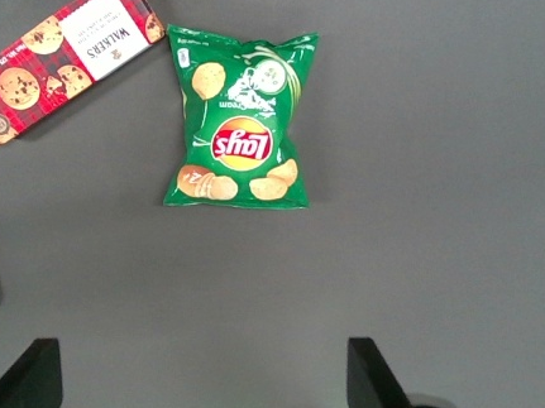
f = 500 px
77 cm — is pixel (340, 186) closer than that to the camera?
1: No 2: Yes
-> 2
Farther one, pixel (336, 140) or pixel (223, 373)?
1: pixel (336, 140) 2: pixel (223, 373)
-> 2
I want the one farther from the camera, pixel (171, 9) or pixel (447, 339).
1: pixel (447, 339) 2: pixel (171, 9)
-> 1
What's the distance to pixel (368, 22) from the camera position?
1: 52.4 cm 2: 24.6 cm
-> 1
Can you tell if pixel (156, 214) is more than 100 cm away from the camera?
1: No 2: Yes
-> 1
